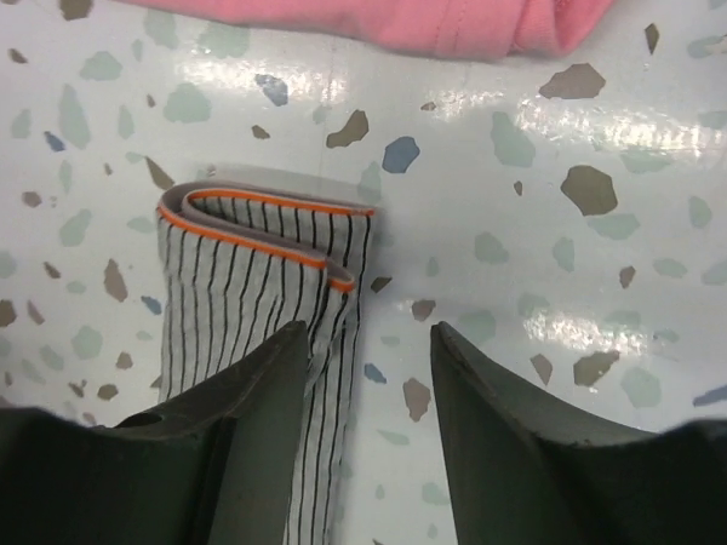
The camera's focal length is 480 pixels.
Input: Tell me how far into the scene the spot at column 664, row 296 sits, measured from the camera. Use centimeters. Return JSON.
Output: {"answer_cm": 17.6}
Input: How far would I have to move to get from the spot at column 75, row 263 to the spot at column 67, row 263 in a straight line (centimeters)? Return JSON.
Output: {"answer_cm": 0.5}
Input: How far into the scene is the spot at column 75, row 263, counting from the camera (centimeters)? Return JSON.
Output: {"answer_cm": 23.0}
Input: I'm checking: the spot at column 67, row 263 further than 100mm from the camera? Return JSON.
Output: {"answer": true}
